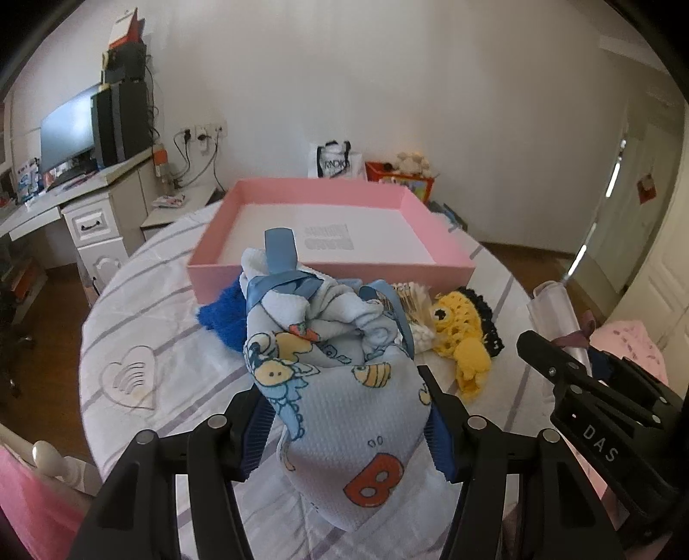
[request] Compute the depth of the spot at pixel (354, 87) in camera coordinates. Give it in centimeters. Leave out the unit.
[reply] 122
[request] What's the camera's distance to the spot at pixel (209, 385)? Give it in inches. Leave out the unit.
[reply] 7
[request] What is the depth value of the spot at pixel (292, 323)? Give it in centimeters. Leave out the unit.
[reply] 10
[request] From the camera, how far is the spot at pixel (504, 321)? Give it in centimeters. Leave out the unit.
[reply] 25
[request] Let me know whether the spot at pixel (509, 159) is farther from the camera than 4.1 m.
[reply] No
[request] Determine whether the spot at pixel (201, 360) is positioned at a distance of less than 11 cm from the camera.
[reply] No
